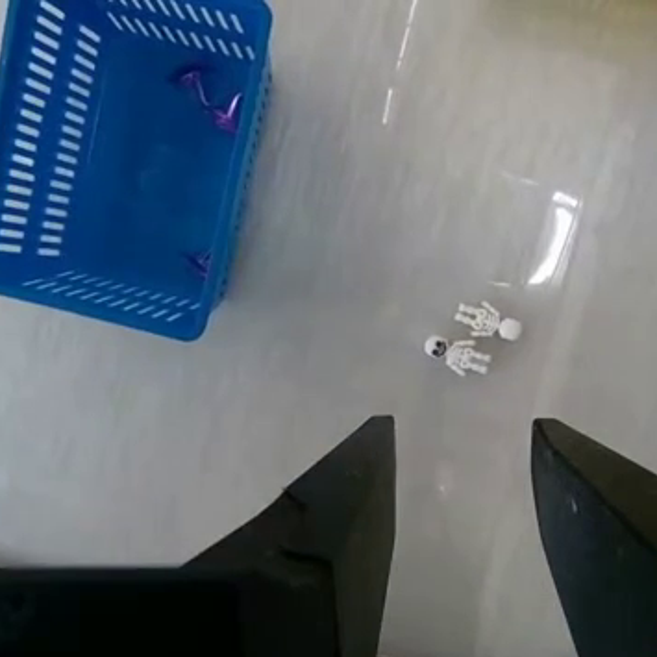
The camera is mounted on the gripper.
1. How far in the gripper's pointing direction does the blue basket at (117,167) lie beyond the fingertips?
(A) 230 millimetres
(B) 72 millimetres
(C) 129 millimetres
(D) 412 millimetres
A
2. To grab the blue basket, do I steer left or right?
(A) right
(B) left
B
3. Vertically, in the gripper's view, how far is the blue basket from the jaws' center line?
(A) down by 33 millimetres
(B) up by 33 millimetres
B
